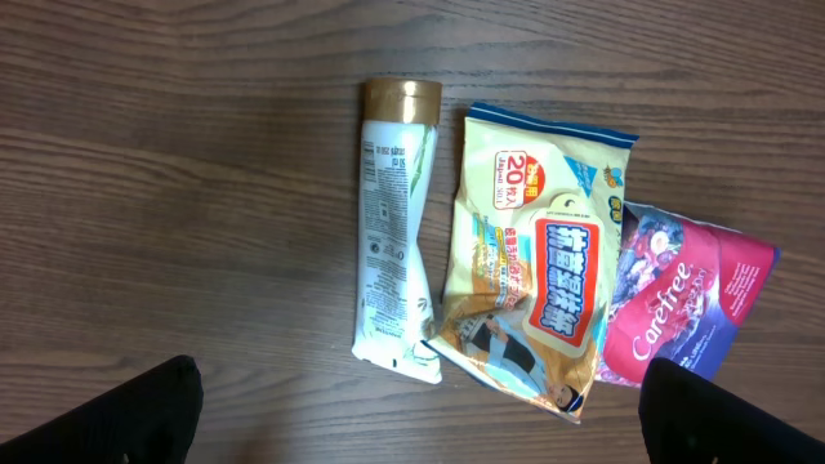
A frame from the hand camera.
the snack bag seen at column 536, row 221 less than 90 mm from the end effector fingertips
1) No
2) Yes
1
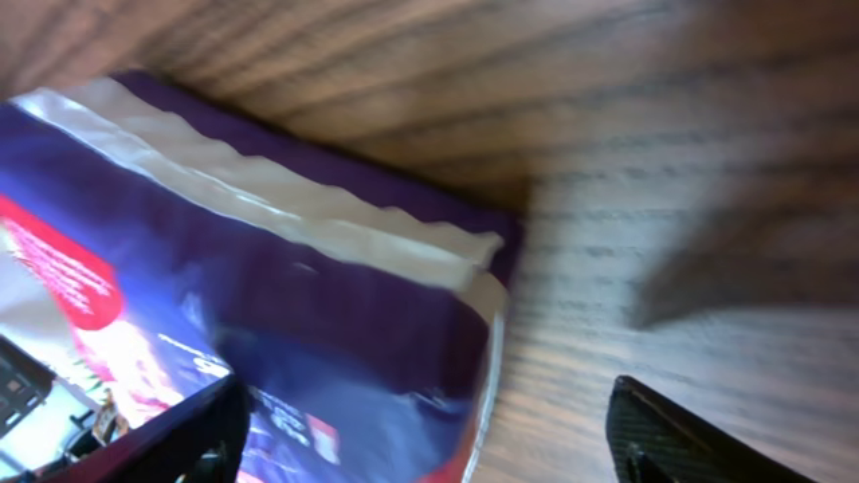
the purple bag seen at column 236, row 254 less than 70 mm from the end effector fingertips
1) No
2) Yes
2
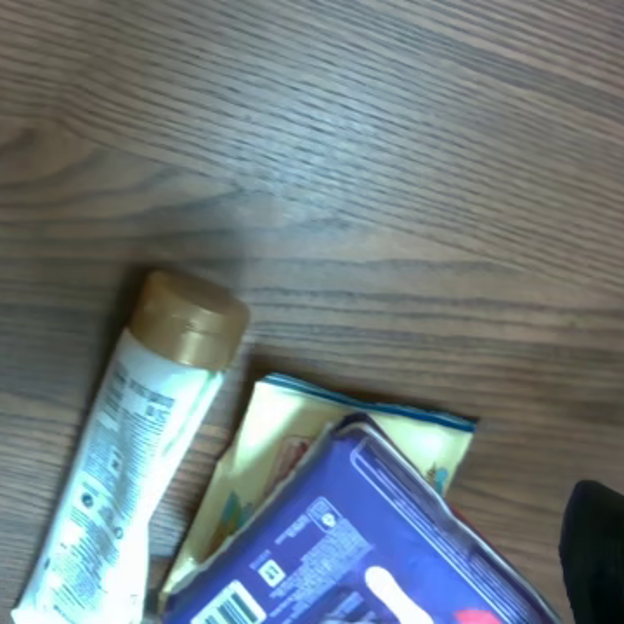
the purple packet less than 310 mm from the end effector fingertips
1) No
2) Yes
2
